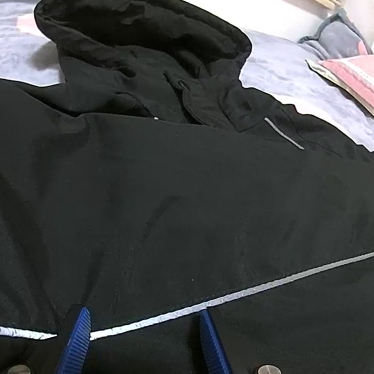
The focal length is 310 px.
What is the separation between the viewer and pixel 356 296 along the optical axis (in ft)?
0.48

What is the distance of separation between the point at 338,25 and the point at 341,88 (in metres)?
0.32

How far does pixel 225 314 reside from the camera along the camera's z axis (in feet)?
0.41

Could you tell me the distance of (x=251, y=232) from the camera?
0.523 ft

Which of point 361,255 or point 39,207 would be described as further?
point 361,255

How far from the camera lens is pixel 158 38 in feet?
1.28

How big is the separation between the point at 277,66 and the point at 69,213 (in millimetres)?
670

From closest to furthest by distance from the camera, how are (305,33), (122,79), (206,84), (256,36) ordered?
(122,79)
(206,84)
(256,36)
(305,33)

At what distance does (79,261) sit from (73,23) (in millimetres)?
327

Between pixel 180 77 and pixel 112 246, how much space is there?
23.5 centimetres

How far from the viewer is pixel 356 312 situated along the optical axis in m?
0.14

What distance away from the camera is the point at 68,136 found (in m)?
0.17

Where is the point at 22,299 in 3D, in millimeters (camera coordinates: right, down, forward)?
(-61, 40, 97)

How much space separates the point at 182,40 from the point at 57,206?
1.113 ft

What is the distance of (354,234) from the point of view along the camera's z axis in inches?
7.23

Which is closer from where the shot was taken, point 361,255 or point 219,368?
point 219,368

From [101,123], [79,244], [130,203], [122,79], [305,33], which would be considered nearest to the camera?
[79,244]

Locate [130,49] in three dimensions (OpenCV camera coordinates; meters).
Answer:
(-0.068, -0.183, 0.375)

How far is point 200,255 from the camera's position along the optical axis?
14.1 cm

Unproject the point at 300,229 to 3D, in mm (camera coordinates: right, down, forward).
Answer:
(67, 23, 171)

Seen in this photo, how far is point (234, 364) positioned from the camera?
0.252ft

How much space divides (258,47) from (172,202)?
2.325 ft
